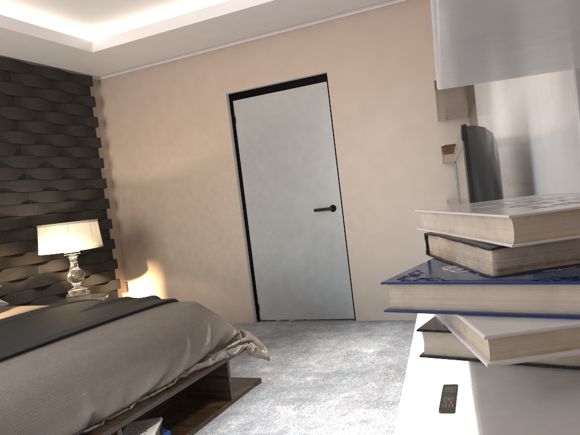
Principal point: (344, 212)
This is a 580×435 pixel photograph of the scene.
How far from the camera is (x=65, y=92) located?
180 inches

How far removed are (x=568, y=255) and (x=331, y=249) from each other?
12.9 ft

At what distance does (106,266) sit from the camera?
189 inches

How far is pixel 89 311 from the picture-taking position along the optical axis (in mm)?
2572

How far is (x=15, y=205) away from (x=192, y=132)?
1.55 meters

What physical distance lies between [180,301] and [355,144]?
2351mm

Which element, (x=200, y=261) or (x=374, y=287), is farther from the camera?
(x=200, y=261)

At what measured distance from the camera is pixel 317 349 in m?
3.55

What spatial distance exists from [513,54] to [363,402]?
2326mm

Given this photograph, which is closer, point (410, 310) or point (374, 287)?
point (410, 310)

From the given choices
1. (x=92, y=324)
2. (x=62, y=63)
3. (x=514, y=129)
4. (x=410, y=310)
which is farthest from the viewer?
(x=62, y=63)

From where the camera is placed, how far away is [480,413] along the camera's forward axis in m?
0.31

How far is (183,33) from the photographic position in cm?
399

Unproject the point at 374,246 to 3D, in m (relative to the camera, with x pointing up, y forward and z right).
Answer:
(-0.28, 4.09, 0.25)

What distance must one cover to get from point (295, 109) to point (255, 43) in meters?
0.67

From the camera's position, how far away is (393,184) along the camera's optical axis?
157 inches

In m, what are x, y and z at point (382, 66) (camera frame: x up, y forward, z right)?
(1.16, 3.95, 0.30)

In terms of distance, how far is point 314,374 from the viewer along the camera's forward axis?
3062 mm

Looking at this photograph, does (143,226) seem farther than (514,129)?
Yes

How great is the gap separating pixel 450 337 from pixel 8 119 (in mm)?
4670

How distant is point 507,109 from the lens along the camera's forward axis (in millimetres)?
1358

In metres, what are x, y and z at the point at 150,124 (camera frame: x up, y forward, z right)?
(0.85, 4.83, -1.88)

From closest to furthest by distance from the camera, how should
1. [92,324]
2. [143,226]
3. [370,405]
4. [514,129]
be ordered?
[514,129] < [92,324] < [370,405] < [143,226]
